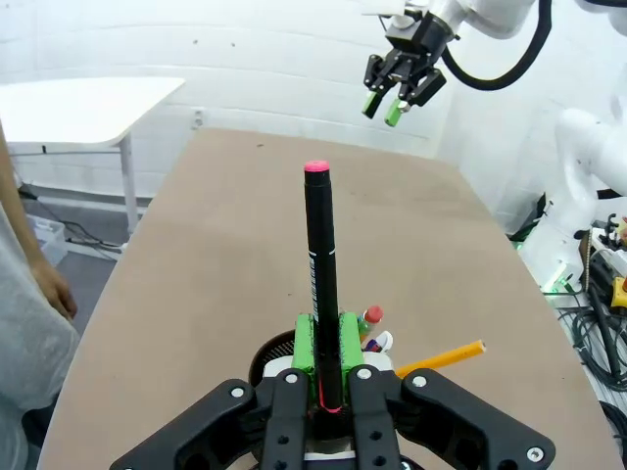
depth of pixel x=165, y=17	1.3 m
depth of pixel x=348, y=97	1.6 m
depth of pixel x=94, y=100	0.8 m
